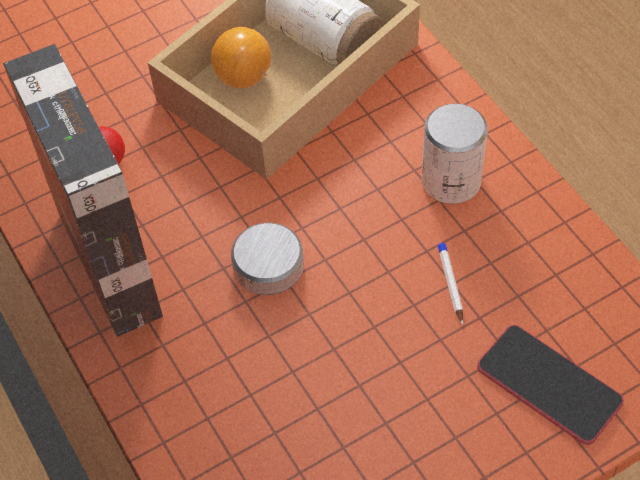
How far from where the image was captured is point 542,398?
1.338 meters

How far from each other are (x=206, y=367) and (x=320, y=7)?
19.64 inches

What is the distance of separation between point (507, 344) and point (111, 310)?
44.7 cm

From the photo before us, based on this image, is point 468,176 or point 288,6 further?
point 288,6

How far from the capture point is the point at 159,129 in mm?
1582

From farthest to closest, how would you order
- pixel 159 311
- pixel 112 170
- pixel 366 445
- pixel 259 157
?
pixel 259 157 → pixel 159 311 → pixel 366 445 → pixel 112 170

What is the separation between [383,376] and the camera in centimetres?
136.9

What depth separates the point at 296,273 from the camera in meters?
1.424

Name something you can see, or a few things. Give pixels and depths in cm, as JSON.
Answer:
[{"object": "phone", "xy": [550, 384], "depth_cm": 134.7}, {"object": "pencil", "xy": [451, 281], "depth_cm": 142.5}]

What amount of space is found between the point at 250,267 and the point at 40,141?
1.006ft

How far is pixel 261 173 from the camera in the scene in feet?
5.011

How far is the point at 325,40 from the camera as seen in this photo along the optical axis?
1.568 metres

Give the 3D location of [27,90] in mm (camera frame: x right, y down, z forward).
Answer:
(-301, -154, 1255)

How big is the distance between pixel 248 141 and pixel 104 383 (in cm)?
34.3

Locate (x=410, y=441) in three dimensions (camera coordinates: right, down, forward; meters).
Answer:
(0.098, 0.219, 1.324)

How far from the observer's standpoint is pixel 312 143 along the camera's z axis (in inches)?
61.40

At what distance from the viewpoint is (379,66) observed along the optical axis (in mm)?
1597

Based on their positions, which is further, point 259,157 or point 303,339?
point 259,157
